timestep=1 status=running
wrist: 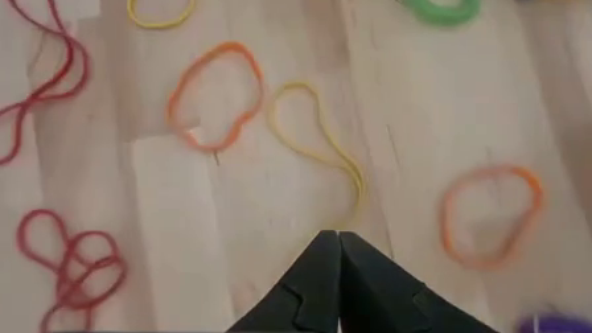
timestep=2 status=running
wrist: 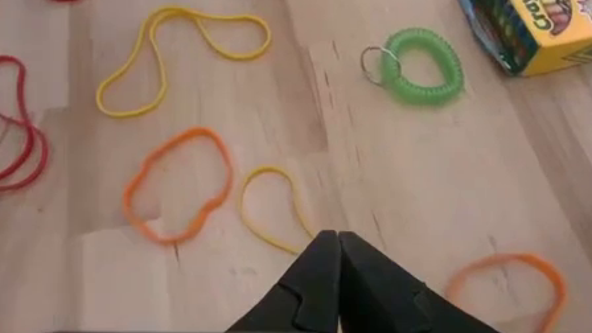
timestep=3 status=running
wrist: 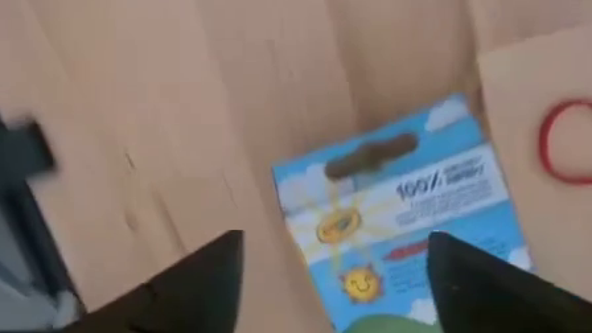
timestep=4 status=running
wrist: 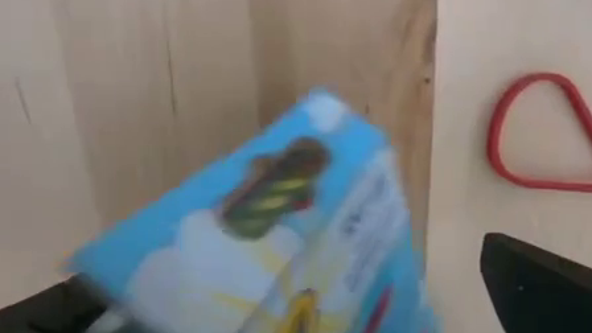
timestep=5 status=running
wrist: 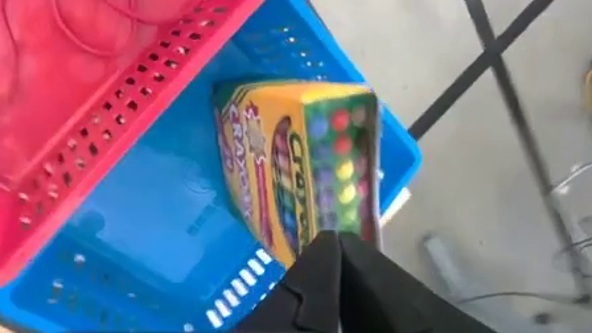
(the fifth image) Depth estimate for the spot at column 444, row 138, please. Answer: About 62 in.
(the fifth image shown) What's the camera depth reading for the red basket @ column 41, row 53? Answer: About 7 in.
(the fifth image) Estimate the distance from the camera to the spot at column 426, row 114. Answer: The spot at column 426, row 114 sits about 60 in away.
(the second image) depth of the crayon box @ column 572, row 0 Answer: 10 in.
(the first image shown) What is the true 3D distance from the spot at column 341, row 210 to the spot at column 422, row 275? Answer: Straight line: 2 in.
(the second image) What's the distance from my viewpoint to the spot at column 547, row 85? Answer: About 10 in.
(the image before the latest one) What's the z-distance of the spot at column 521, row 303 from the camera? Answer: The spot at column 521, row 303 sits about 4 in away.
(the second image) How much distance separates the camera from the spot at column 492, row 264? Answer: About 8 in.
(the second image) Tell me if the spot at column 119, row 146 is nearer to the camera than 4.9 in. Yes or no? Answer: no
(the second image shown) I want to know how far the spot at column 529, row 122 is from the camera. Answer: The spot at column 529, row 122 sits about 9 in away.
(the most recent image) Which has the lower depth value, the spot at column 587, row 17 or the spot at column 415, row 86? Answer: The spot at column 415, row 86 is the nearer one.
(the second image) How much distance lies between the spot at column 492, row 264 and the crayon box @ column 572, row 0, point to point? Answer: approx 6 in
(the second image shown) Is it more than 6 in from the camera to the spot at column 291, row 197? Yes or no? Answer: yes
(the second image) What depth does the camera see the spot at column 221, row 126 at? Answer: I'd say 9 in.
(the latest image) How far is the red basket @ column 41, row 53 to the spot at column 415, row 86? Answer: Roughly 55 in in a straight line.
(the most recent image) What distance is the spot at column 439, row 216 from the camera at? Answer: Looks like 66 in.
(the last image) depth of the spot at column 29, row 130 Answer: About 7 in from the camera.
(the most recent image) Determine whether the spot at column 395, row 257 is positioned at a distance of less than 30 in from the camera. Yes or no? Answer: no
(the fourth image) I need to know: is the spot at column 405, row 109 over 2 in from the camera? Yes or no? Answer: yes
